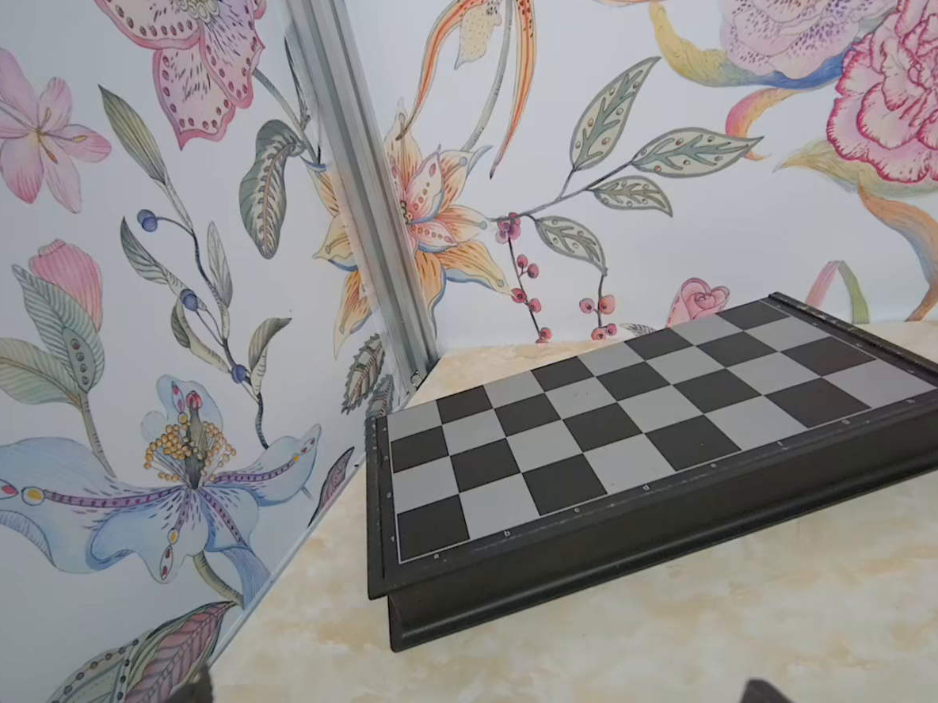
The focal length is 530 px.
From where the picture was taken, the chessboard is about 28.6 cm away.
From one end to the other, the chessboard is roughly 31.3 cm.
The black-and-grey chequered board lies at roughly 31.2 cm from the camera.
